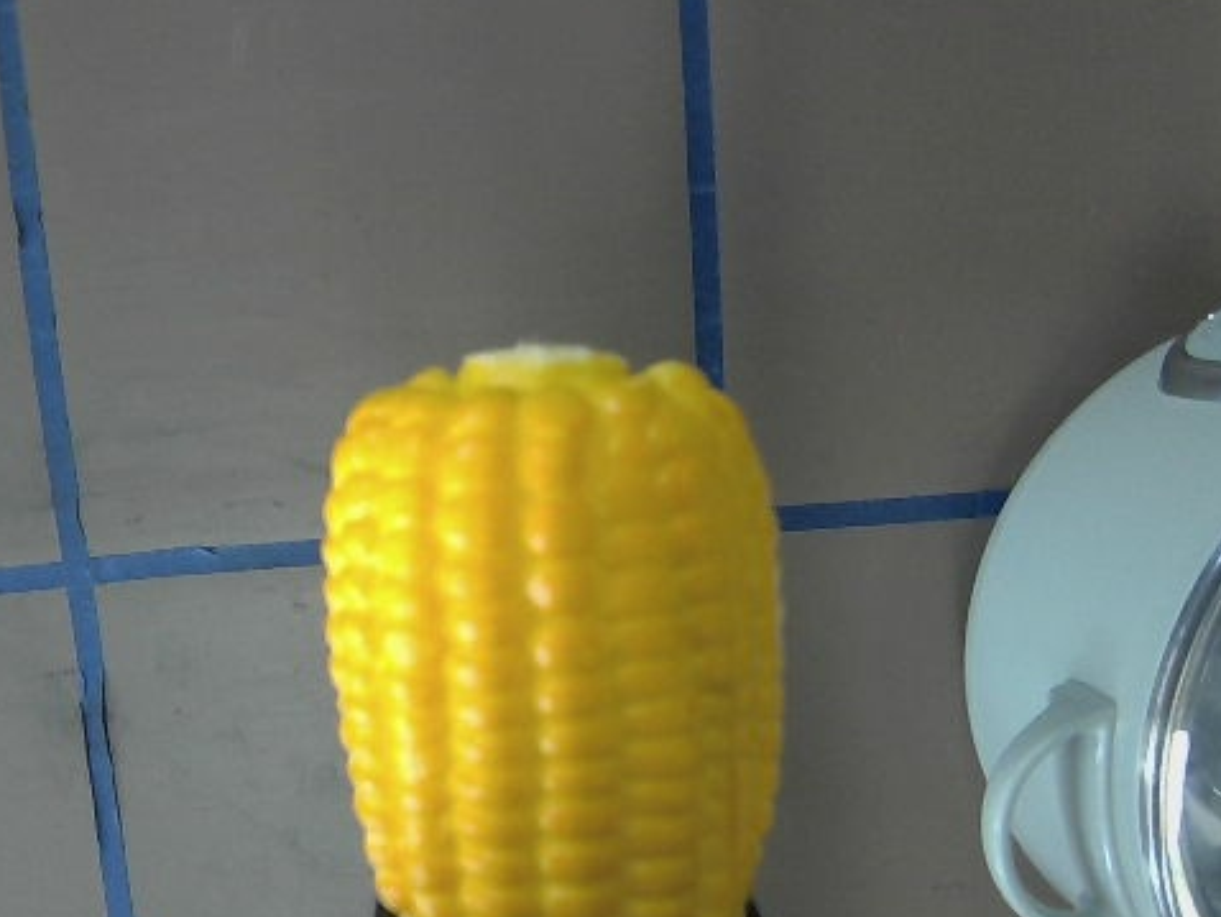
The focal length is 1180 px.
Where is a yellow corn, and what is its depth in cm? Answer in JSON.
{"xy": [563, 701], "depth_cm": 11.6}
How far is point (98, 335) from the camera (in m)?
0.429
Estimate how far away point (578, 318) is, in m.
0.427
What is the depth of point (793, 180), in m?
0.419
